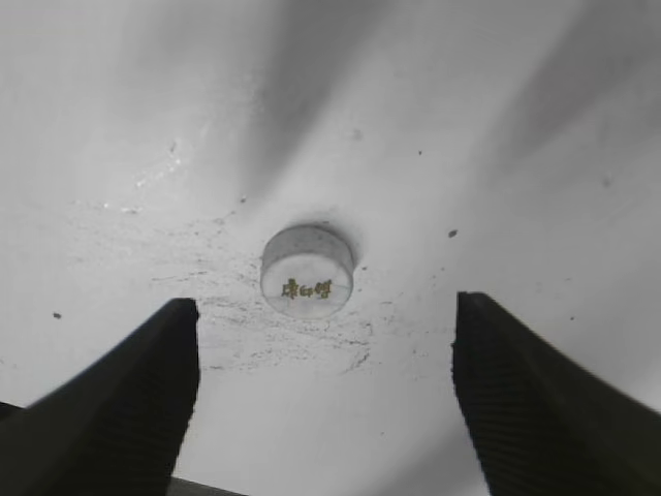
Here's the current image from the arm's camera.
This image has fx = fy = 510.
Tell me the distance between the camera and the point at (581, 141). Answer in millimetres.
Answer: Roughly 134 millimeters
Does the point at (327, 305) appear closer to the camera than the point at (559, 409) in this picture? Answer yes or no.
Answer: No
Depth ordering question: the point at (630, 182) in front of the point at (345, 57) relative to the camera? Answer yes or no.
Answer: No
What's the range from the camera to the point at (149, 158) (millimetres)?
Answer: Roughly 141 millimeters
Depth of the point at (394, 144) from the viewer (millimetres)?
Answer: Roughly 136 millimeters
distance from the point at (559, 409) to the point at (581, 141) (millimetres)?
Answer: Roughly 85 millimeters
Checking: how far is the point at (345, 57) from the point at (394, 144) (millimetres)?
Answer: Roughly 27 millimeters
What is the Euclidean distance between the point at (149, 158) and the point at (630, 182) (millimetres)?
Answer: Roughly 134 millimeters
